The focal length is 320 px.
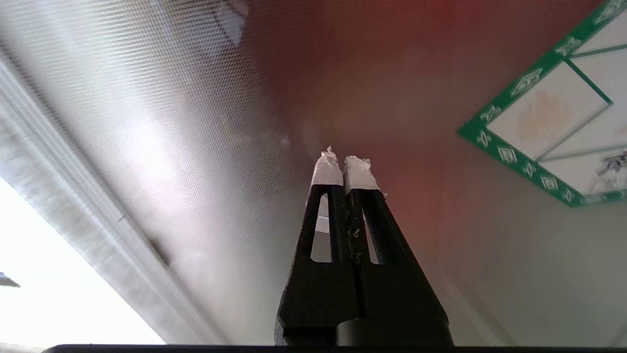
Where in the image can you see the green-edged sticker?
[553,122]

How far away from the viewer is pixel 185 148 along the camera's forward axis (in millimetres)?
262

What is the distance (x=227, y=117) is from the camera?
0.25 metres
